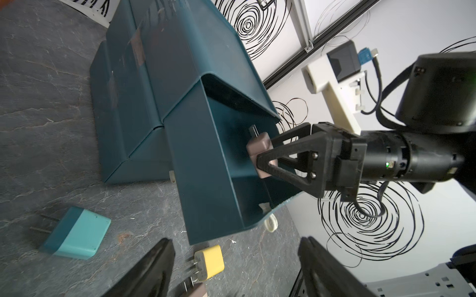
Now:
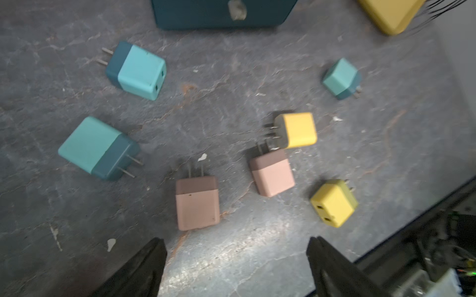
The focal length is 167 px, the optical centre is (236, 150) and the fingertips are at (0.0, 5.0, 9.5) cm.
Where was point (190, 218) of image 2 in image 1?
out of view
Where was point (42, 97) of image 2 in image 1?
out of view
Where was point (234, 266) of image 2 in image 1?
out of view
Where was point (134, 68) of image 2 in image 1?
[81, 235]
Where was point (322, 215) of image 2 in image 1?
out of view
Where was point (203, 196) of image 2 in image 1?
out of view
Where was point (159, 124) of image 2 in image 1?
[86, 286]
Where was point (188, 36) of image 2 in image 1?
[129, 187]
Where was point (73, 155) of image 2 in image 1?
out of view
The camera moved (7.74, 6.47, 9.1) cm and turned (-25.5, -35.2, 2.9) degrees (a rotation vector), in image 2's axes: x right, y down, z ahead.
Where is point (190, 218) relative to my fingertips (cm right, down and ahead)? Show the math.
Match in image 1: out of view, so can't triangulate
Depth ~ 16.0 cm
Right of the camera ~ -4.4 cm
Down from the camera ~ 6.1 cm
From the fingertips = (right, down, depth) - fingertips = (-4.4, 6.1, 16.0) - (0.0, 5.0, 9.5) = (-4.4, 1.1, 6.5) cm
If I closed now, would that point be between the fingertips? no
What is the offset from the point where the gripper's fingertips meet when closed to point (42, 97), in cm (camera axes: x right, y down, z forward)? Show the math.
Match in image 1: out of view, so can't triangulate
Depth ~ 16.3 cm
Right of the camera ~ -19.0 cm
Down from the camera ~ -4.9 cm
From the fingertips = (right, down, depth) - fingertips = (-19.0, -4.9, 16.3) - (0.0, 5.0, 9.5) = (-19.0, -9.9, 6.8) cm
If I closed now, would that point be between the fingertips? no
